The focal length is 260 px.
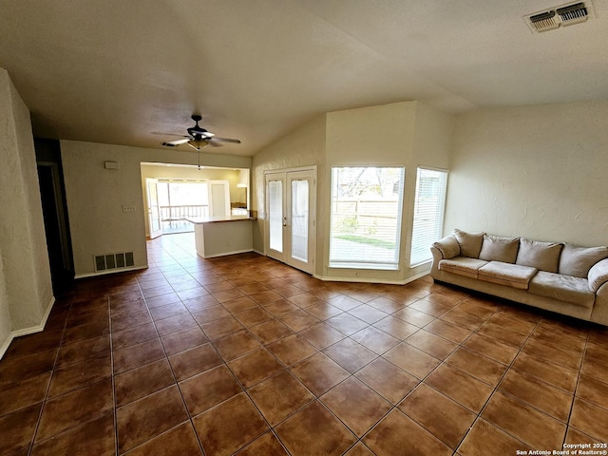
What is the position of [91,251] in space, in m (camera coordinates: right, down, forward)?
(-3.89, 0.43, 4.67)

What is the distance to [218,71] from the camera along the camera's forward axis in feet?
9.33

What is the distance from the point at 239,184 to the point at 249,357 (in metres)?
7.72

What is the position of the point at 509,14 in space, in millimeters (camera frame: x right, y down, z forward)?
(1579, -1637, 1958)

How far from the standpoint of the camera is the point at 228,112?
3.86 meters

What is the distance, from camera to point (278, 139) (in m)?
5.23

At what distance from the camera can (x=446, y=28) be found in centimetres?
216

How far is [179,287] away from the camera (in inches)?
164

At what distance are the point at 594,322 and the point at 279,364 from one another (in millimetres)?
3668

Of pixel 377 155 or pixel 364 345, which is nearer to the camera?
pixel 364 345

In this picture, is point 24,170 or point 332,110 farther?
point 332,110

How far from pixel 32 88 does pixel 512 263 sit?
6.63m

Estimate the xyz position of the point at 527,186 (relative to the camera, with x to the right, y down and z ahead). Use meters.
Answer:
(3.48, -0.64, 3.97)

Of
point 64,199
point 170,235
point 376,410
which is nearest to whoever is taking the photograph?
point 376,410

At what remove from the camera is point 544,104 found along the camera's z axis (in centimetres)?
372

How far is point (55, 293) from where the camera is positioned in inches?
153

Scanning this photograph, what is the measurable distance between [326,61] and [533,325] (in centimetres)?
388

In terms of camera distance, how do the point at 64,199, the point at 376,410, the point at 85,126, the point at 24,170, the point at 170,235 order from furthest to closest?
1. the point at 170,235
2. the point at 64,199
3. the point at 85,126
4. the point at 24,170
5. the point at 376,410

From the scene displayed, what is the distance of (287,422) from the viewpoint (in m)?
1.73

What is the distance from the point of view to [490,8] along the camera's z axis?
1898 mm

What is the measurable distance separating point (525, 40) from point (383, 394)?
325 centimetres

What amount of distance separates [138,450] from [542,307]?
4433 millimetres
